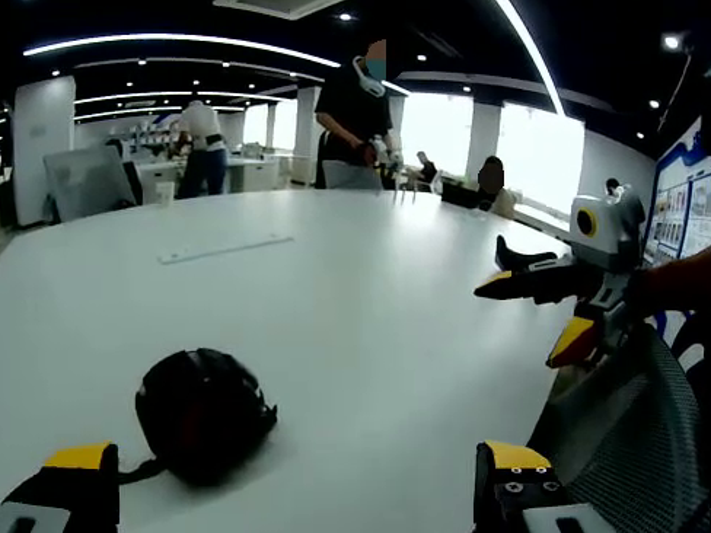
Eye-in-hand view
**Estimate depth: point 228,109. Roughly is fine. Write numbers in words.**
eighteen feet

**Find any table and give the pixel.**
343,264

